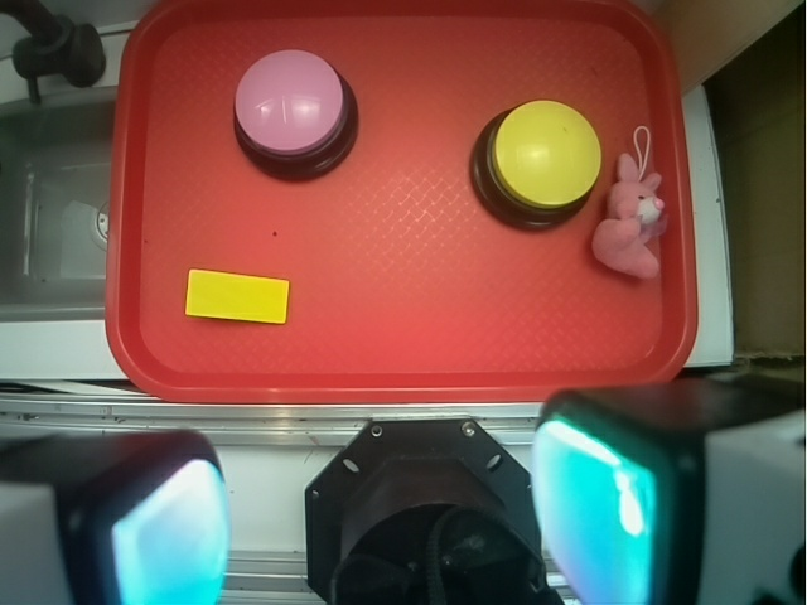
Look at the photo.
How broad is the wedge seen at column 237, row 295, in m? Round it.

0.03 m

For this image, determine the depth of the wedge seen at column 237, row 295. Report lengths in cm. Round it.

27 cm

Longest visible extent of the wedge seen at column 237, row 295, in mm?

64 mm

